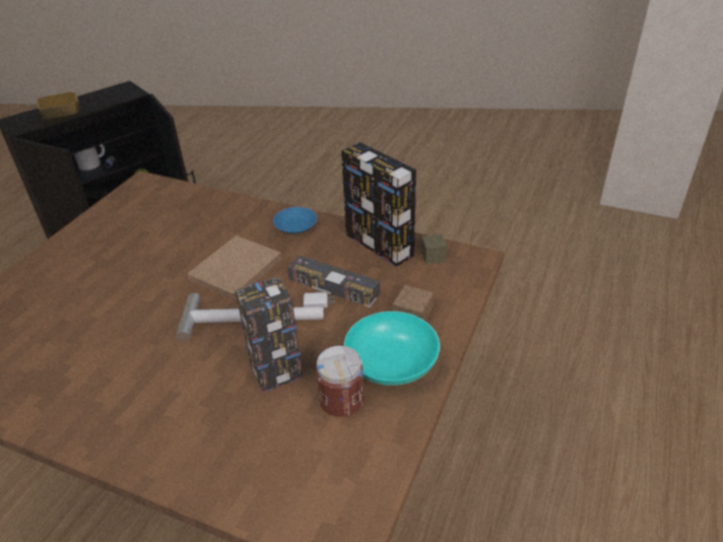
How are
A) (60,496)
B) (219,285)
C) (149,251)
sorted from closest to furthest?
(219,285) → (149,251) → (60,496)

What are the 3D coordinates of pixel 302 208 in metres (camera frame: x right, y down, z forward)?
(-0.142, -0.149, 1.516)

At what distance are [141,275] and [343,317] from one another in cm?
46.1

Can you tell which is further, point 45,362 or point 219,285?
point 219,285

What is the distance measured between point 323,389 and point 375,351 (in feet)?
0.568

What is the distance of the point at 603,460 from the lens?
1.959 metres

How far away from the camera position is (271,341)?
41.25 inches

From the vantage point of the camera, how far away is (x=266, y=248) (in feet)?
4.593

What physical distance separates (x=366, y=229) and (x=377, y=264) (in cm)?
8.0

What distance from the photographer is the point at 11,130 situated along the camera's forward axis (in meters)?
2.347

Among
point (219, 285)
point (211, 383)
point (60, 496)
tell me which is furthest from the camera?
point (60, 496)

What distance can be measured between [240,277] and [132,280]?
0.238 meters

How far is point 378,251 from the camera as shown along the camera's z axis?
139.0 cm

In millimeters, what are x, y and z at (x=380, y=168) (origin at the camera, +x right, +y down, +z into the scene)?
(37, -203, 1259)

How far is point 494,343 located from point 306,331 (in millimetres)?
1292

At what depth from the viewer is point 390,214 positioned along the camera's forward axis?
1295 mm

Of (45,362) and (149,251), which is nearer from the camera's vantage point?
(45,362)

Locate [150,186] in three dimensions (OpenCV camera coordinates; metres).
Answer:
(-0.547, -0.220, 1.655)

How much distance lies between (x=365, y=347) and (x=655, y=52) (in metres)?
2.082

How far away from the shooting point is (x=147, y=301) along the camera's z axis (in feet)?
4.282

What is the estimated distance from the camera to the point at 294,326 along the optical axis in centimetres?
105.1

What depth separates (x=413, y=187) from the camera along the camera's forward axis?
1274 mm

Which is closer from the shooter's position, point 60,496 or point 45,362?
point 45,362
